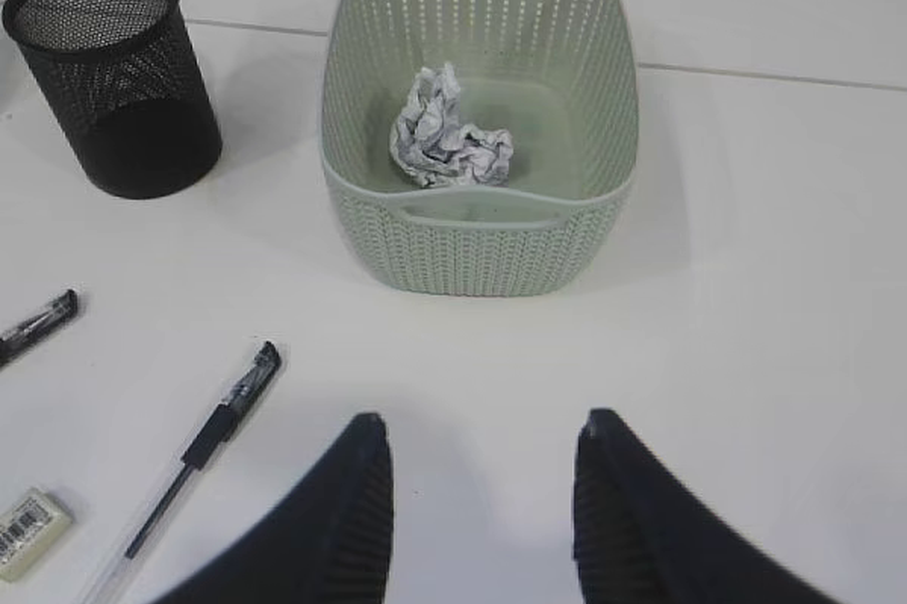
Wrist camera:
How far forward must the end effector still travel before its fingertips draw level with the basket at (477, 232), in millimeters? 211
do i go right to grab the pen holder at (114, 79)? No.
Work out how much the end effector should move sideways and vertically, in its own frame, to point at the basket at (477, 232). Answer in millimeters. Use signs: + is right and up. [3, -46]
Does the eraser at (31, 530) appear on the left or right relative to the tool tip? left
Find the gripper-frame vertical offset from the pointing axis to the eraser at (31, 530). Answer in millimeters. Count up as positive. -149
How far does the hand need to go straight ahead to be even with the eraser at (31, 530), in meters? 0.142
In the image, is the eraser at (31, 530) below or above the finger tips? Below.
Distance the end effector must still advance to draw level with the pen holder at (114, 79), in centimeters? 27.7
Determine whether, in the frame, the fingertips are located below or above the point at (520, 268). Below.
